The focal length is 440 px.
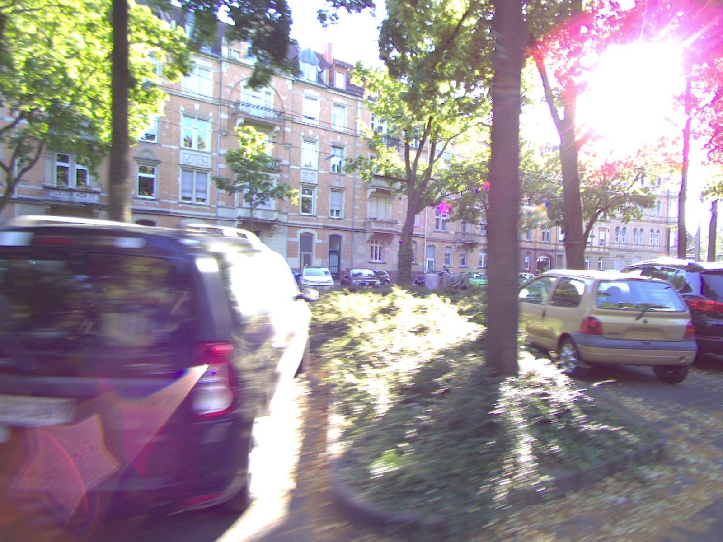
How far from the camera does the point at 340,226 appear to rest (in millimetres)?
40140

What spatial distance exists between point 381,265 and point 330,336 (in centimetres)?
3648

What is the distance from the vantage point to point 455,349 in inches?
201

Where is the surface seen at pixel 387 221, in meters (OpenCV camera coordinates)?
(2.47, -4.46, 42.12)

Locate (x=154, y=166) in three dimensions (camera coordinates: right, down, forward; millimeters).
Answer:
(-14601, -7071, 30930)

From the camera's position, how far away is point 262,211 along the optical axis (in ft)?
114

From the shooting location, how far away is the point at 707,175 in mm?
15103

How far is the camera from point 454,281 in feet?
86.8

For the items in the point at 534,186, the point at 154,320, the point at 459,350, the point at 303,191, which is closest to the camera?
the point at 154,320

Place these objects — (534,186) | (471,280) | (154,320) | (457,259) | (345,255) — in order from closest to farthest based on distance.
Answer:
(154,320) → (471,280) → (534,186) → (345,255) → (457,259)

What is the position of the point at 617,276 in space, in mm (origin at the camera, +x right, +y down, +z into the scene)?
(3440, 73, 6114)

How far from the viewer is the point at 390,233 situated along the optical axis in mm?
42807

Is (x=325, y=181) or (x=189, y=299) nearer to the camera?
(x=189, y=299)

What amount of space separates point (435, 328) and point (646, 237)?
75.6 m

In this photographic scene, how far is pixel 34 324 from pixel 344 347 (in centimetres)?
400

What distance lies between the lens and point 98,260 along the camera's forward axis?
2009 mm

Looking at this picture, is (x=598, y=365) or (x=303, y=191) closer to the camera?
(x=598, y=365)

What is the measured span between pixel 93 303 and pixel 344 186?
129 ft

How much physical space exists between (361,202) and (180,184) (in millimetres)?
16055

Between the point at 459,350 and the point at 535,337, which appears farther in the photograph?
the point at 535,337

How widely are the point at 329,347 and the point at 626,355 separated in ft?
12.8

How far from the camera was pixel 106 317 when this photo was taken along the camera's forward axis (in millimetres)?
2256

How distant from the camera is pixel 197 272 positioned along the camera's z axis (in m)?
2.08
